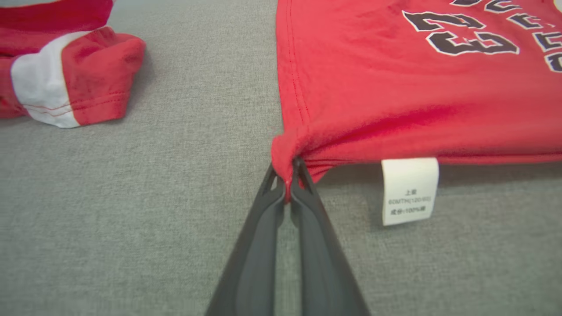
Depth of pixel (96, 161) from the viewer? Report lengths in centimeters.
Roughly 13.7 cm from the viewpoint.
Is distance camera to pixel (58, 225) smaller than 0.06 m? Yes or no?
No
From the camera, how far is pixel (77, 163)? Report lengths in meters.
I'd estimate 0.137 m.
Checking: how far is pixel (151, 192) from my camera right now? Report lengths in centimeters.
About 12.5 cm from the camera.
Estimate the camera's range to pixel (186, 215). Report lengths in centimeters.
11.8 cm.
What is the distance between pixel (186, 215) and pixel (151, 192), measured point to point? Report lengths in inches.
Around 1.1 in, point to point.
